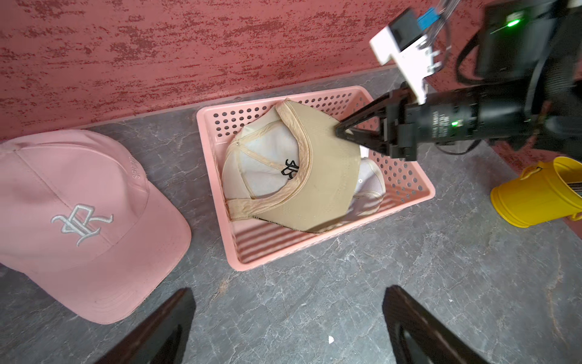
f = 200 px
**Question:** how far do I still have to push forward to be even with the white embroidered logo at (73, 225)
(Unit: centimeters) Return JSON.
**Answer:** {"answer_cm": 12.5}

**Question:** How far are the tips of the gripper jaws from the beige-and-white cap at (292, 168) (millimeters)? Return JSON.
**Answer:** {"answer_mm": 275}

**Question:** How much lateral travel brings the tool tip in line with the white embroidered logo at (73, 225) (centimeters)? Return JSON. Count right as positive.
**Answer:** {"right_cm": -24.6}

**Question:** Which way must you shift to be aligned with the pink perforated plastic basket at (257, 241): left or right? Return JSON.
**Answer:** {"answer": "left"}

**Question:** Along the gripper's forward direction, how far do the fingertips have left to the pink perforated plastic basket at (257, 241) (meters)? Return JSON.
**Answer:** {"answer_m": 0.195}

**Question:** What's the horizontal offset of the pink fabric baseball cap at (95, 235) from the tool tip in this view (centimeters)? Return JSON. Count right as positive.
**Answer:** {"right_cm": -23.5}

